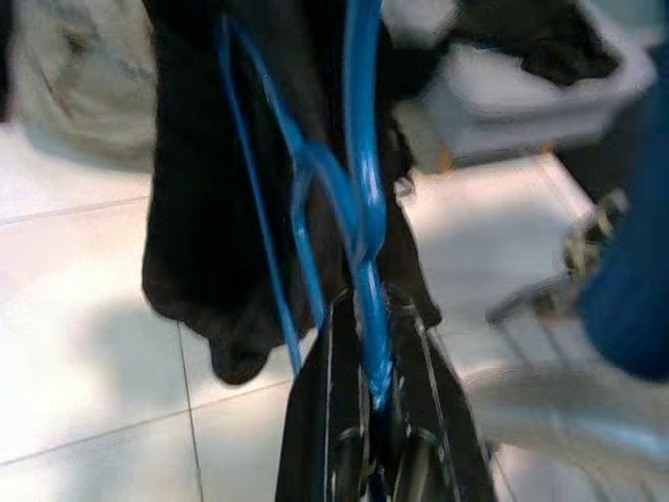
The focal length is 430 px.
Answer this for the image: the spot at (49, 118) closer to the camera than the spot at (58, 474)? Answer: nope
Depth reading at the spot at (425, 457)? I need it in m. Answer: 0.063 meters
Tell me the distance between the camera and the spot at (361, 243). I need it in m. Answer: 0.076 meters
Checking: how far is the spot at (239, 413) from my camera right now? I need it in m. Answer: 0.821 meters
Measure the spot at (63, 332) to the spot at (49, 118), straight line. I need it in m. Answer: 0.443 meters
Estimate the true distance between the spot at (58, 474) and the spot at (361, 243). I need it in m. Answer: 0.888 meters
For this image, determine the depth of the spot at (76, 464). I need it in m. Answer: 0.729 meters
